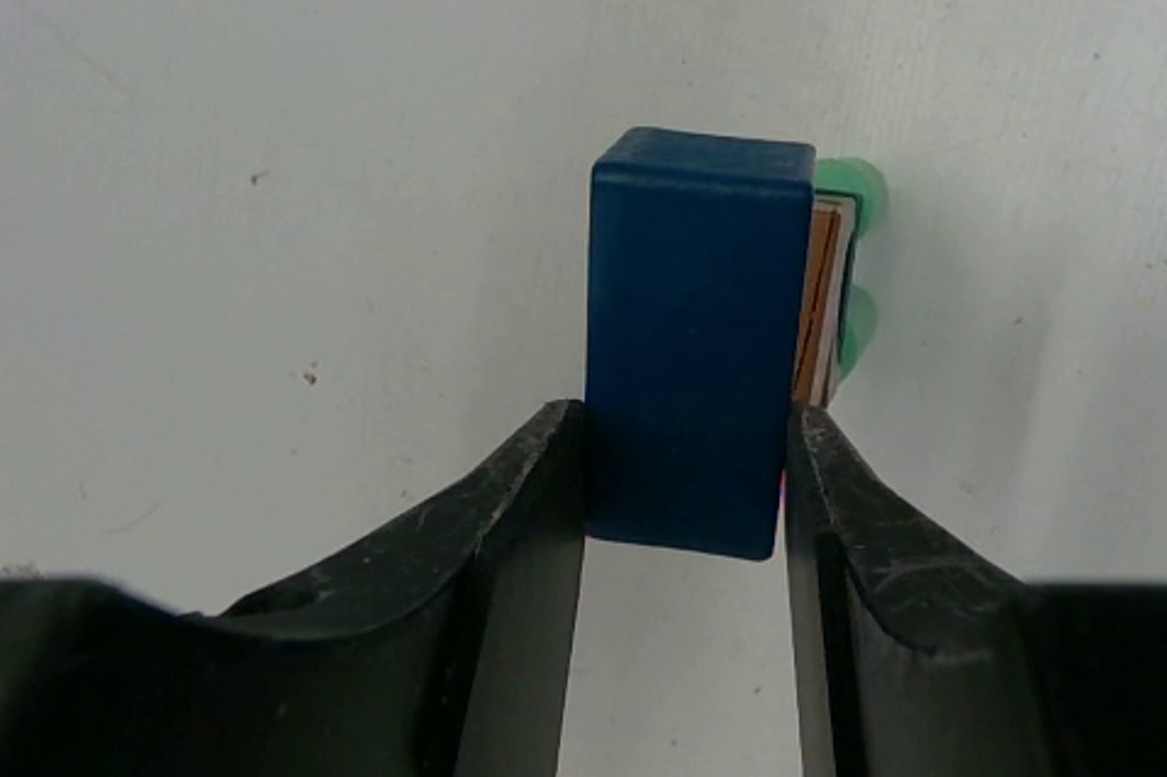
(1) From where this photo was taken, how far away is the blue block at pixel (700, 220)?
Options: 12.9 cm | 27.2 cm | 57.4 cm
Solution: 12.9 cm
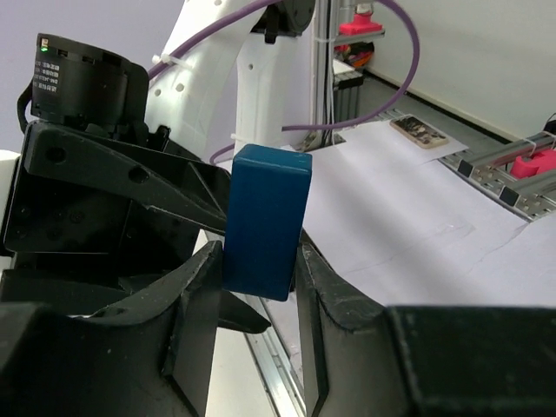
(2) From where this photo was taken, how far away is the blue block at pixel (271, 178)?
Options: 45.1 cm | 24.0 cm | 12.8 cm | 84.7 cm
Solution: 12.8 cm
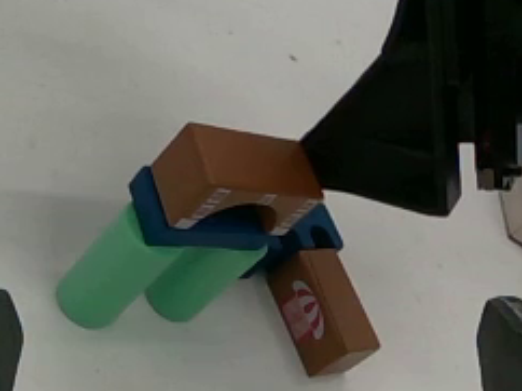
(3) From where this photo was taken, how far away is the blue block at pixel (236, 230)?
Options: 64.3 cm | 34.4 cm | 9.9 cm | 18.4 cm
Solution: 34.4 cm
